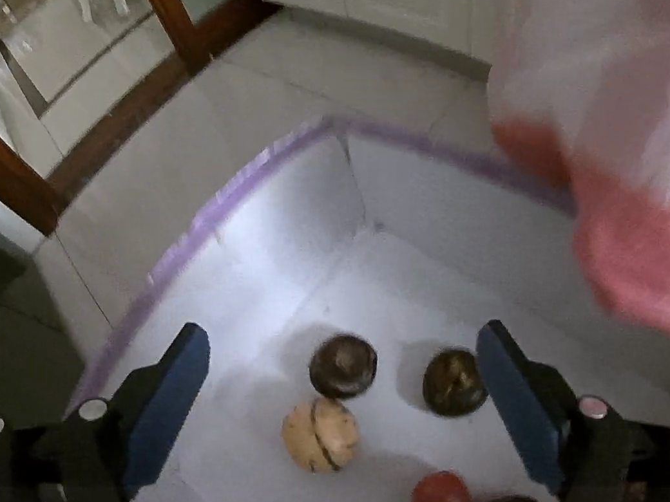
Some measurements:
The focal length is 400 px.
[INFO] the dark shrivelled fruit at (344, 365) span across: 0.040 m
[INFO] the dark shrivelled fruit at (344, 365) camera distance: 0.223 m
